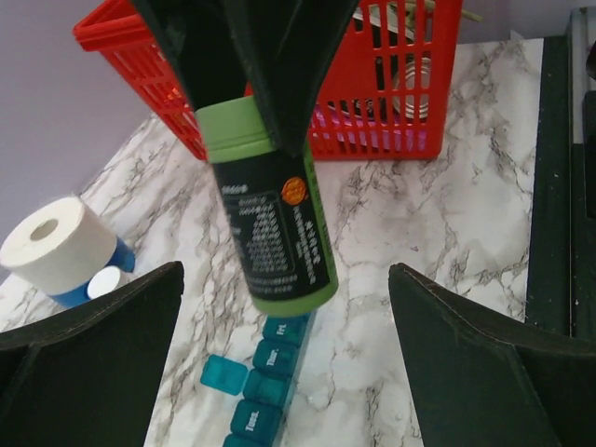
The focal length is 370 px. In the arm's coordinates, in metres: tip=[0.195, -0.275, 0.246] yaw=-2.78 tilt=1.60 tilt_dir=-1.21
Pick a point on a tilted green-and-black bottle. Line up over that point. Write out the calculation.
Tilted green-and-black bottle: pixel (275, 233)
Where the gripper would land: (372, 416)
Offset right in the picture ~ -0.007 m
Offset up in the picture ~ 0.026 m
Picture right, in the arm's axes = (cos(yaw), sin(yaw)) = (cos(-2.78), sin(-2.78)) = (-0.935, -0.354)
Picture up, in the arm's axes = (-sin(yaw), cos(yaw)) = (0.354, -0.935)
Move = offset right * picture right + offset up * picture up = -0.007 * (-0.935, -0.354) + 0.026 * (0.354, -0.935) = (0.016, -0.022) m
Target = tip + move = (0.195, -0.275) + (0.016, -0.022) = (0.211, -0.297) m
Length of the move = sqrt(0.016**2 + (-0.022)**2) = 0.027 m
Lined up before moving (within 0.02 m)? 0.027 >= 0.02, so no
